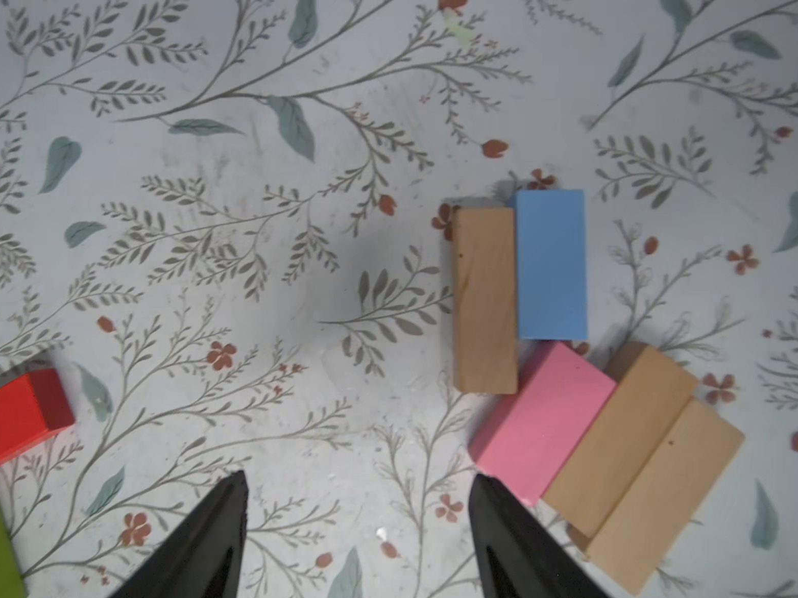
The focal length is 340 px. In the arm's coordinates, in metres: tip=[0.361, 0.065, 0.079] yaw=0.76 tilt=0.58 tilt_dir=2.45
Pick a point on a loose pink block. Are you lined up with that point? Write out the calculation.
Loose pink block: pixel (542, 418)
Spot straight below the gripper: (377, 431)
Error right in the picture: about 0.071 m
Error up in the picture: about 0.010 m
Picture right, in the arm's axes = (cos(yaw), sin(yaw)) = (cos(0.76), sin(0.76)) = (0.725, 0.689)
Picture up, in the arm's axes = (-sin(yaw), cos(yaw)) = (-0.689, 0.725)
Move = error right * picture right + error up * picture up = 0.071 * (0.725, 0.689) + 0.010 * (-0.689, 0.725) = (0.045, 0.056) m
New position = tip + move = (0.361, 0.065) + (0.045, 0.056) = (0.406, 0.121) m
Distance to move = sqrt(0.045^2 + 0.056^2) = 0.072 m
Lined up (within 0.02 m)? 0.072 >= 0.02, so no
